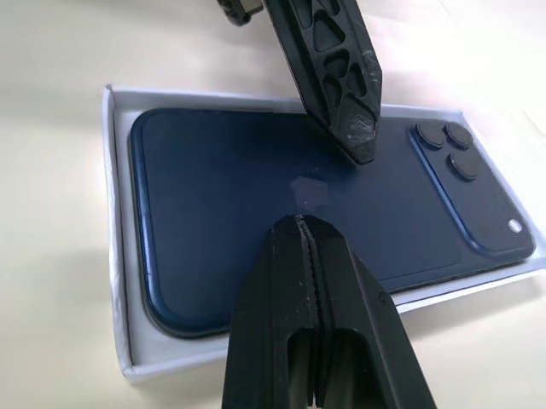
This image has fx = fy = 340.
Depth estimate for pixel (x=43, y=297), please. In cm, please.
Approximately 9.3 centimeters

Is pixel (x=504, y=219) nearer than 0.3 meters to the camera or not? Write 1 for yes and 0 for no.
1

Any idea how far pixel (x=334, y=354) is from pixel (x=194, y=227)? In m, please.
Approximately 0.050 meters

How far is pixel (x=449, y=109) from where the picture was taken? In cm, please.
Approximately 17.7 centimeters

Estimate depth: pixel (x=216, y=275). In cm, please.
Approximately 8.7 centimeters

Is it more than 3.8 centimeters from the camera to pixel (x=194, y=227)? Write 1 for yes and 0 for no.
1

